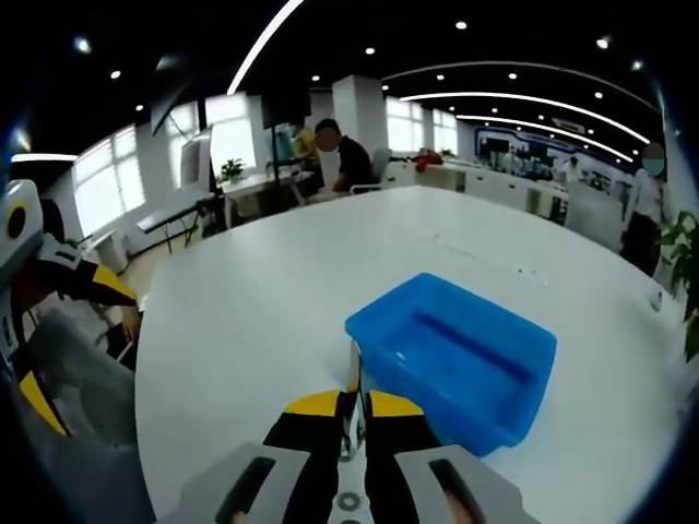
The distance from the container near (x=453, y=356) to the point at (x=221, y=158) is 448.1 cm.
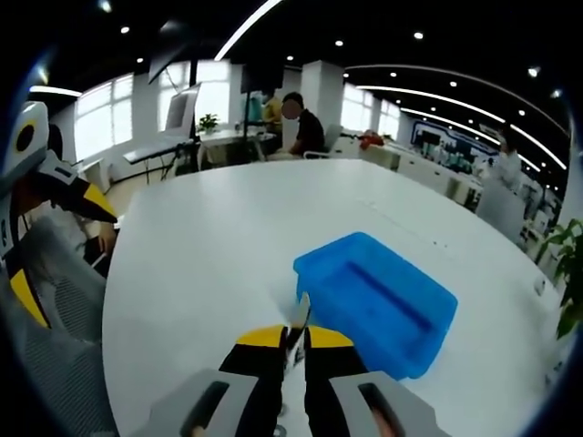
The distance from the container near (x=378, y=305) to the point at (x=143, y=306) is 29.3 cm.
